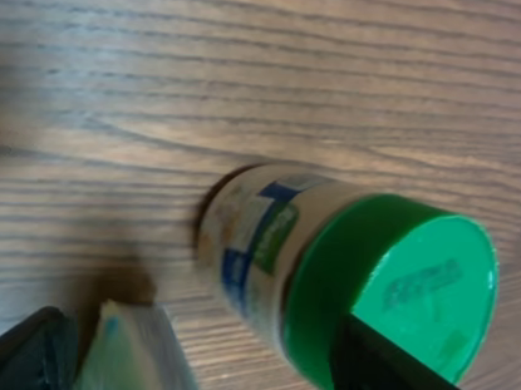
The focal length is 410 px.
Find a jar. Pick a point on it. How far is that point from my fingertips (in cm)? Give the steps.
Where the fingertips would meet: pixel (196, 332), depth ≈ 9.5 cm
Jar: pixel (322, 248), depth ≈ 11.3 cm
Ahead = object depth − fingertip depth = 11.3 − 9.5 = 1.8 cm
Right of the fingertips ≈ 3.5 cm
Down from the fingertips ≈ -1.7 cm
Distance = √(ahead² + right² + down²) = √(1.8² + 3.5² + (-1.7)²) = 4.3 cm
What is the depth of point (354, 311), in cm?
10.0
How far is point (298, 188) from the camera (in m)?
0.14
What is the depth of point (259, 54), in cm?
16.8
